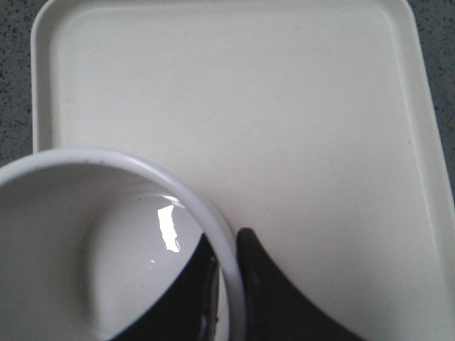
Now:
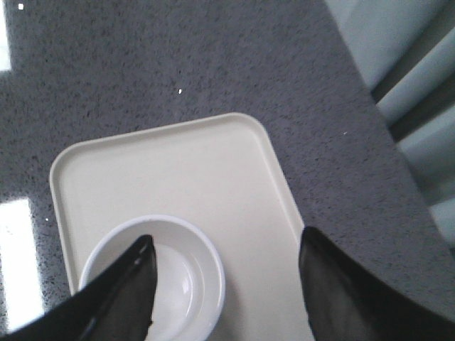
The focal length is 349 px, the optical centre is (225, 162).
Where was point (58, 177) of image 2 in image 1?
[48, 36]
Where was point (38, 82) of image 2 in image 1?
out of view
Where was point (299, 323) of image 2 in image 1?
out of view
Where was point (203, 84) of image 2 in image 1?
out of view
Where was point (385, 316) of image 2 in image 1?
on the gripper
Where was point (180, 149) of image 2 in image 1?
[254, 24]
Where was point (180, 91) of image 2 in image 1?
out of view
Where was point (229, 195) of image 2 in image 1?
[322, 117]
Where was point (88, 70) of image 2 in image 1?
out of view
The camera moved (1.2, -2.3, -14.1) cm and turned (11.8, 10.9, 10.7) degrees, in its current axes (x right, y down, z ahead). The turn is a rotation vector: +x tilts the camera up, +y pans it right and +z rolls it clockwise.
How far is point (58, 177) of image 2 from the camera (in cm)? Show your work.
In image 1: (48, 36)
Lens distortion: small
With the camera's turn undone = (48, 36) rotated by (-11.8, -10.9, -10.7) degrees = (-51, 145)
Shift in x = -51 - 58 = -109 px
Pixels from centre = -51 - 225 = -276 px
Depth = (focal length × move right - pixels from centre × move ahead) / shift = (349 × 1.2 - (-276) × (-14.1)) / (-109) = (418.8 - 3891.6) / (-109) = -3472.8 / (-109) = 31.9 cm
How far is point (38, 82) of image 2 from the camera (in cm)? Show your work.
In image 1: out of view, so can't triangulate
Depth ≈ 36.1 cm
